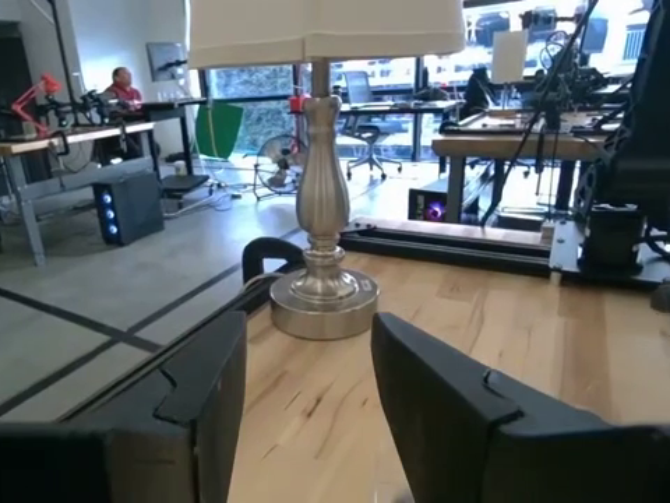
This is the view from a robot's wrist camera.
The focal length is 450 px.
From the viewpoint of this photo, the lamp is 33.9 cm away.
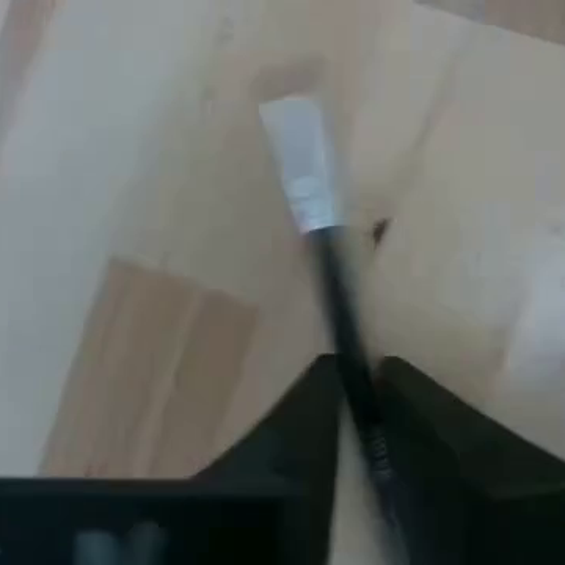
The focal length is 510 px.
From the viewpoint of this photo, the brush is 9.6 cm away.
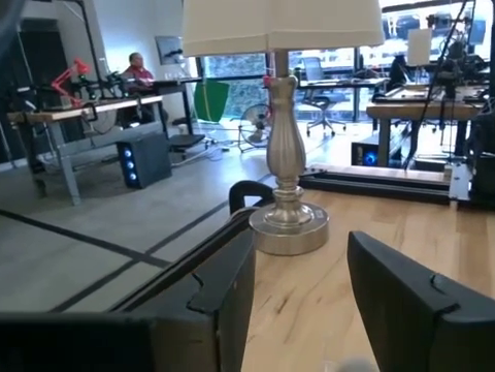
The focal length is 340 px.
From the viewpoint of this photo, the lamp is 33.5 cm away.
